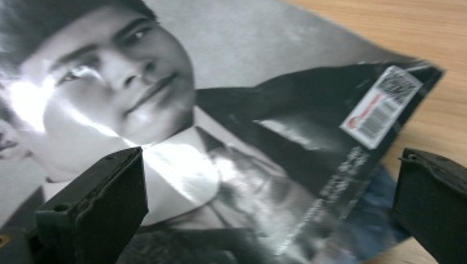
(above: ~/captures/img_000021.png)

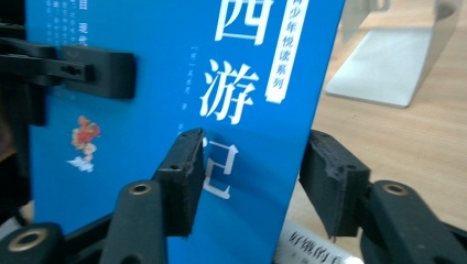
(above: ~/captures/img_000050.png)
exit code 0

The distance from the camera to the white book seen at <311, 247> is 16.6 centimeters.
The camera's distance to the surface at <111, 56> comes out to 11.1 centimeters.
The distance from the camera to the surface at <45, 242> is 5.1 centimeters.
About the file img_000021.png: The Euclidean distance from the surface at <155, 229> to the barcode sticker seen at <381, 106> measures 9.5 centimeters.
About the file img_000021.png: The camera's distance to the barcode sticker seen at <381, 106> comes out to 11.0 centimeters.
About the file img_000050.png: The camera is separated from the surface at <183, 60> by 11.2 centimeters.
